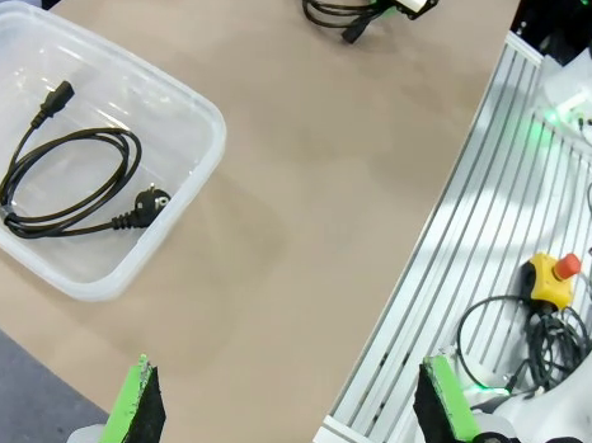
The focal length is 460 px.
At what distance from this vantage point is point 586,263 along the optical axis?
802 mm

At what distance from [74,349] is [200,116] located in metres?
0.256

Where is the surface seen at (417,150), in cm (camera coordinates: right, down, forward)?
(16.1, -9.6, 59.5)

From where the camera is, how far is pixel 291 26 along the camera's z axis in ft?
2.061

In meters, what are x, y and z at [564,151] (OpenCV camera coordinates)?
(0.599, -0.165, 0.901)

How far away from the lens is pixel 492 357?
0.671 m

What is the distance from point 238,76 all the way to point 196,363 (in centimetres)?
35.6

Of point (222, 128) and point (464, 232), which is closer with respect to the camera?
point (222, 128)

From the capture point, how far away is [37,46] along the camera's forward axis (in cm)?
44.8

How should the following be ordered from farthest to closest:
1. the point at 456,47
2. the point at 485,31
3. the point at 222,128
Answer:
the point at 485,31 > the point at 456,47 > the point at 222,128

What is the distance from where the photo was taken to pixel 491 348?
26.67 inches

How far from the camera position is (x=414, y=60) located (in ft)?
2.177

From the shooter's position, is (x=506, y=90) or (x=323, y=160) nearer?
(x=323, y=160)

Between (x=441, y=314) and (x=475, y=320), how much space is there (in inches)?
2.55

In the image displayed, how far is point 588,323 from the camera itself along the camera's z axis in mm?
746

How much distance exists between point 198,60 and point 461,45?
441 millimetres

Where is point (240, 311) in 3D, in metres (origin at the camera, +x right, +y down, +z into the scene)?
(-0.056, 0.091, 0.460)

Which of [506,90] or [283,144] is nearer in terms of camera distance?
[283,144]

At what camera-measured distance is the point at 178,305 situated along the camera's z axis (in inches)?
17.58

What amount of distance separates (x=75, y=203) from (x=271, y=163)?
0.226m

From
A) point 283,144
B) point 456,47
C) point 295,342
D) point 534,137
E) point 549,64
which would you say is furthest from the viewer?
point 549,64

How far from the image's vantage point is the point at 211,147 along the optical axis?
1.301 feet

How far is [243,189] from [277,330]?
16.1cm
